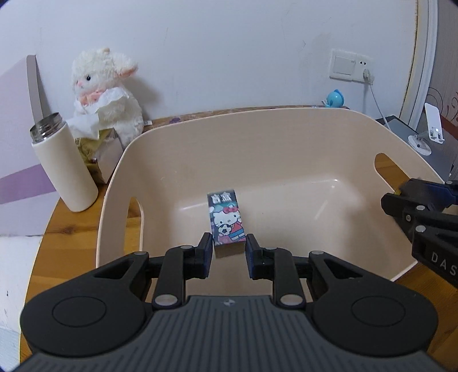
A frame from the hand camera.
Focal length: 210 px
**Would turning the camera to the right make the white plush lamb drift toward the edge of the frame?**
yes

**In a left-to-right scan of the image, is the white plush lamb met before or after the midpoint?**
before

